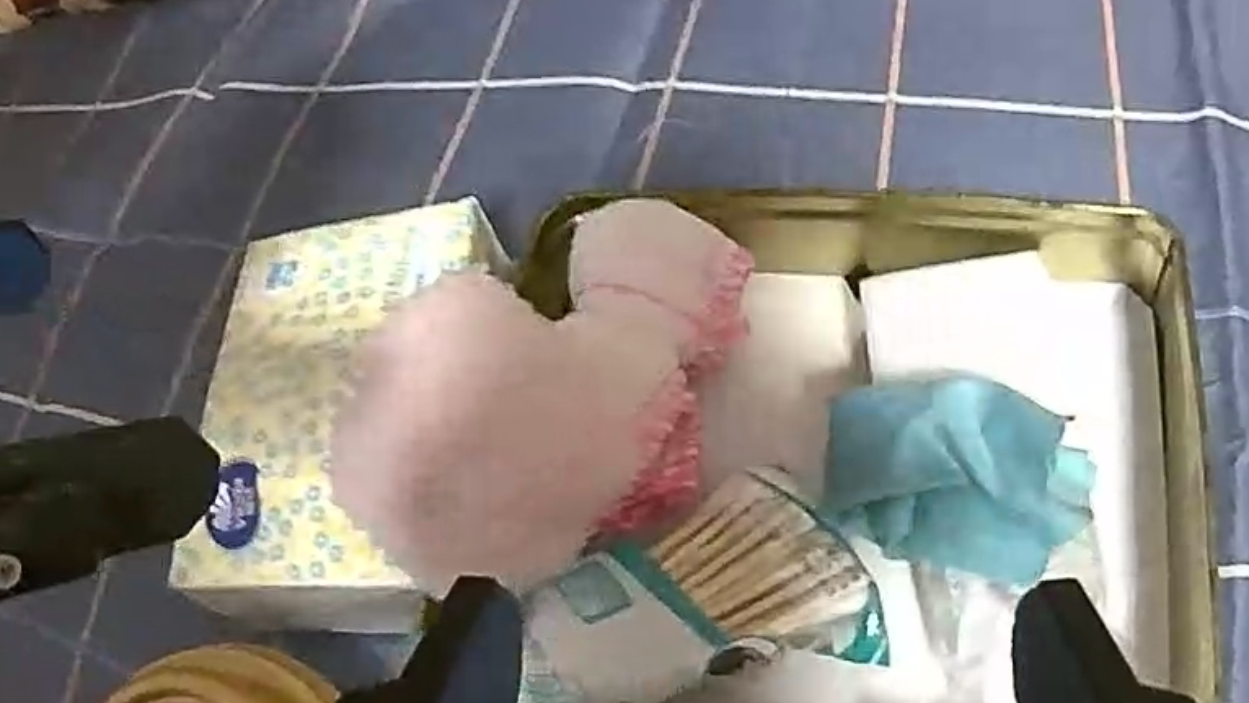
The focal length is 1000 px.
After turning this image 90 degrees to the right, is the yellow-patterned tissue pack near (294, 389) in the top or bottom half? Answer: Top
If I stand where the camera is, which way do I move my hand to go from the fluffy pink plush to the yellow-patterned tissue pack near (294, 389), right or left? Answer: Left
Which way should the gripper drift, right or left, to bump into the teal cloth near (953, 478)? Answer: Right
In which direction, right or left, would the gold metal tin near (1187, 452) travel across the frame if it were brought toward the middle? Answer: Left
